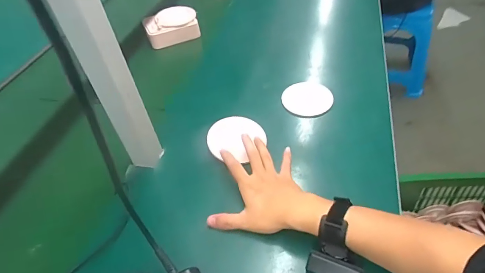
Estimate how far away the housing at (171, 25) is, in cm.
87.2
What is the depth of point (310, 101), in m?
0.68
